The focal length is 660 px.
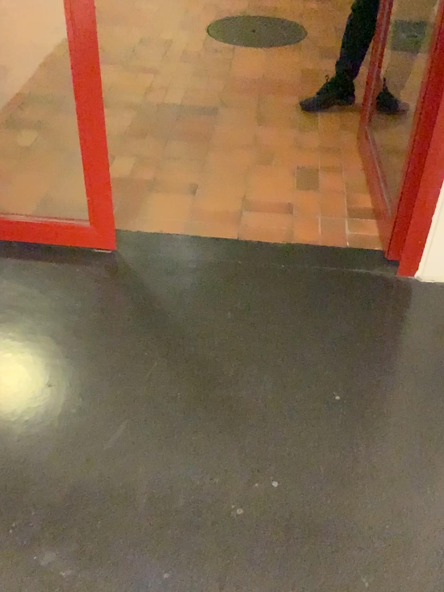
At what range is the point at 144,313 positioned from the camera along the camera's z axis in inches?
85.2

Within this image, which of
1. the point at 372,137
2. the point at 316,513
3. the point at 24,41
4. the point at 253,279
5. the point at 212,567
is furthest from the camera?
the point at 24,41

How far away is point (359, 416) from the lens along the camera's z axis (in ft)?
6.02

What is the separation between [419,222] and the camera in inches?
87.2

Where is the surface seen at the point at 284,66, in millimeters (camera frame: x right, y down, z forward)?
(375, -1375, 4053)

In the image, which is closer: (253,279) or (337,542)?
(337,542)

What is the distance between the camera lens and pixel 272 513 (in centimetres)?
158

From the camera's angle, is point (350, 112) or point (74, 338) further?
point (350, 112)

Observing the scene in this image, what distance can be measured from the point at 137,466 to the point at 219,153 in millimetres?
1782

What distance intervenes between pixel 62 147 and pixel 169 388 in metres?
1.63

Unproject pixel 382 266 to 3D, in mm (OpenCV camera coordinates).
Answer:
(573, -105, 2411)

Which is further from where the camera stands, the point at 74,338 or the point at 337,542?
the point at 74,338

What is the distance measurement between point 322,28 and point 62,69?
196 centimetres

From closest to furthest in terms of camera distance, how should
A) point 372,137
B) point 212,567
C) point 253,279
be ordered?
point 212,567
point 253,279
point 372,137

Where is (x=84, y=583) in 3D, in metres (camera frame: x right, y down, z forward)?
(-0.30, 0.62, 1.42)

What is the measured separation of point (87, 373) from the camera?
6.37ft

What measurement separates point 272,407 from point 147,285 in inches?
26.8

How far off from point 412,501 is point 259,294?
0.88 m

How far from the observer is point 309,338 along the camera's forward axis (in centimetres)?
209

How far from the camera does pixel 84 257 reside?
242 centimetres

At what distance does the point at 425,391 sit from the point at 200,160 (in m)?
1.57

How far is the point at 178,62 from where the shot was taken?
408cm

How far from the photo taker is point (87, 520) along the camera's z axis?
1.54 m
